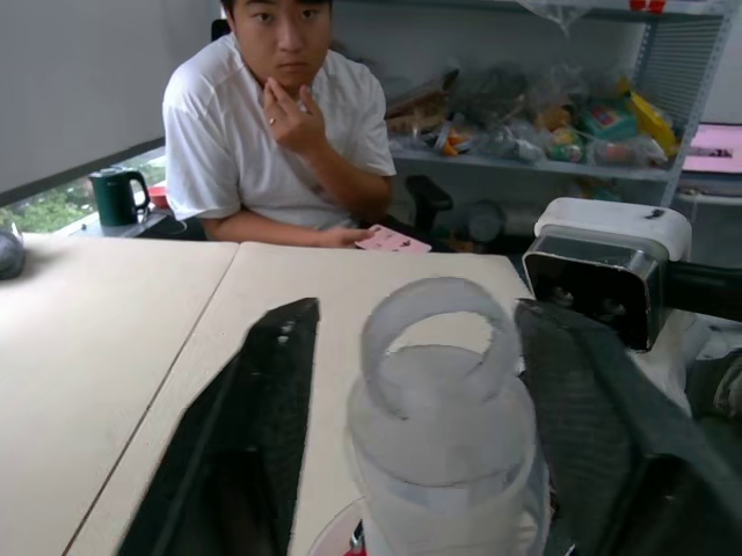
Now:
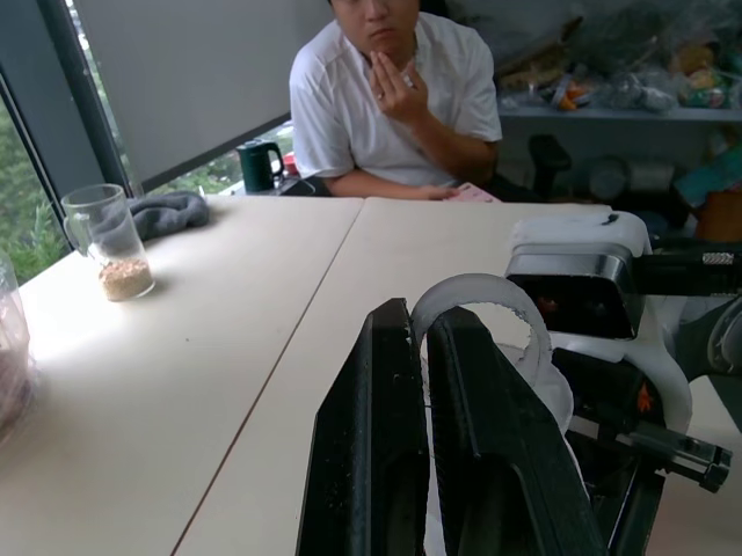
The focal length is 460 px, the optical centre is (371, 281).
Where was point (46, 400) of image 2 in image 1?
out of view
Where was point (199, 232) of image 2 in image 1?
[9, 285]
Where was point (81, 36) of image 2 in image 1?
out of view
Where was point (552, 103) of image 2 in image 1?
[435, 148]
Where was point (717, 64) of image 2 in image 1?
[573, 124]
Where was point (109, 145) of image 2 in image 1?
out of view
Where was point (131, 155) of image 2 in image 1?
out of view
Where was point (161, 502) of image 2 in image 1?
out of view
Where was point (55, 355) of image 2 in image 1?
out of view
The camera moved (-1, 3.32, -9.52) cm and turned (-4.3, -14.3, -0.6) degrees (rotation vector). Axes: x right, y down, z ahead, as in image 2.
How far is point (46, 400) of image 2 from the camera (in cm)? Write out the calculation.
In image 1: out of view, so can't triangulate
Estimated depth: about 39.3 cm
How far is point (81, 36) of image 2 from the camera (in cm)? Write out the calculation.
In image 1: out of view, so can't triangulate
Estimated depth: about 90.0 cm
